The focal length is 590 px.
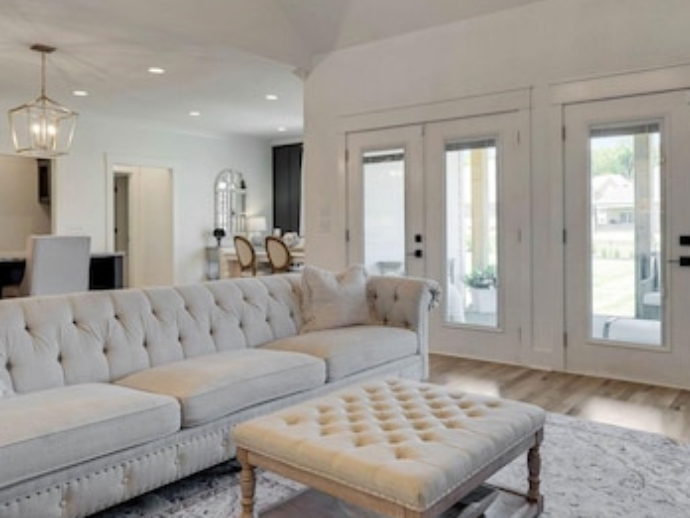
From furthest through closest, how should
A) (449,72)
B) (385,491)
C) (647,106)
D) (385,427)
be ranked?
1. (449,72)
2. (647,106)
3. (385,427)
4. (385,491)

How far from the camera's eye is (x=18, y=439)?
217 centimetres

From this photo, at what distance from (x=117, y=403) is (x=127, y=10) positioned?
339cm

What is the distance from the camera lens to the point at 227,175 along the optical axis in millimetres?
10079

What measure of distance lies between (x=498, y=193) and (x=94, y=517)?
3526mm

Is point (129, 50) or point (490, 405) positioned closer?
point (490, 405)

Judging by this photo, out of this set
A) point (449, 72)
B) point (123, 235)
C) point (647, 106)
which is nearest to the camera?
point (647, 106)

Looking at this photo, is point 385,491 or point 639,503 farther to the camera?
point 639,503

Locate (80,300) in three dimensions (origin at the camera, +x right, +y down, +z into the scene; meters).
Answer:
(-1.26, 0.19, 3.11)

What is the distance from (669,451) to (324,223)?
3969 mm

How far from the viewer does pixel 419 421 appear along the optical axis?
2220 millimetres

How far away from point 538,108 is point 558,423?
2437mm

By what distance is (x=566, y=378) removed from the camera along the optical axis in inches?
169

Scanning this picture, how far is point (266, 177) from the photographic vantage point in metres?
10.7

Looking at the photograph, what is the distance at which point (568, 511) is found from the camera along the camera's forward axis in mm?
2343

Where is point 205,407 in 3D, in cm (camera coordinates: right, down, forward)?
(-58, 63, 269)

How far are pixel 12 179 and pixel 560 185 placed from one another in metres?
7.48

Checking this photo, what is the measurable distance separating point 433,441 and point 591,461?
124cm

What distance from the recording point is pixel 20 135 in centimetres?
747

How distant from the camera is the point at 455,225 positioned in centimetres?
513

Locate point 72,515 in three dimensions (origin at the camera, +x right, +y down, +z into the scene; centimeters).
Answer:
(-95, 91, 234)

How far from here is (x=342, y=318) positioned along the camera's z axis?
389 cm

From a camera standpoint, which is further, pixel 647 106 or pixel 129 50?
pixel 129 50
